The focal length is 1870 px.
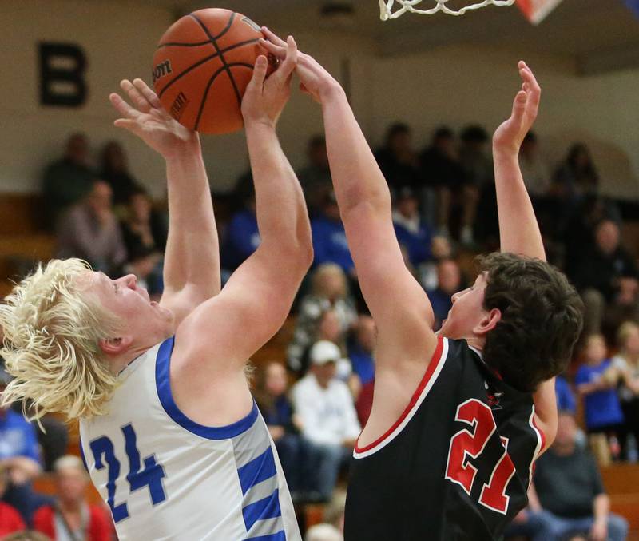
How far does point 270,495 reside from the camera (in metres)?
4.66

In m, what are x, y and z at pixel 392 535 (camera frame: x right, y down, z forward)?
(0.17, 0.61, 4.28)

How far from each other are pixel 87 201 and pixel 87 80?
368 cm

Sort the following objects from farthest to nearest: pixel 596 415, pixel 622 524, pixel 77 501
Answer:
pixel 596 415
pixel 622 524
pixel 77 501

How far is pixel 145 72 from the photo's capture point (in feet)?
66.2

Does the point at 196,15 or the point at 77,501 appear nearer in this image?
the point at 196,15

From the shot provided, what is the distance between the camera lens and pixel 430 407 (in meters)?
4.31

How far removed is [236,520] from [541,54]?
74.7 feet

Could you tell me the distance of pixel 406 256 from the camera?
18.5 meters

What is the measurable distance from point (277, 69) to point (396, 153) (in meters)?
17.4

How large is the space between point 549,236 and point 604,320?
2.84 m

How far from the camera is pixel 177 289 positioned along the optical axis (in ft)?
18.1

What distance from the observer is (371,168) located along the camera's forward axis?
15.0ft

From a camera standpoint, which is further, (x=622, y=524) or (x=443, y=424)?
(x=622, y=524)

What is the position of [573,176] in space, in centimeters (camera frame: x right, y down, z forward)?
(344, -128, 2533)

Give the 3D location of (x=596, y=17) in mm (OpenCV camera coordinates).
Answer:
(3583, -3278, 24214)

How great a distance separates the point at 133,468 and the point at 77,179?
43.9 feet

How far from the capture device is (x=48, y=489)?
37.3 ft

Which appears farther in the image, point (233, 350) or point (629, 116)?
point (629, 116)

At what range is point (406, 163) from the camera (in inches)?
879

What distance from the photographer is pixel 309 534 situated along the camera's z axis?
446 inches

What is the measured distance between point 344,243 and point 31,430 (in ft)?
22.8

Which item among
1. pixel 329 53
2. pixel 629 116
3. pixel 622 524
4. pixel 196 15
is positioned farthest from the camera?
pixel 629 116
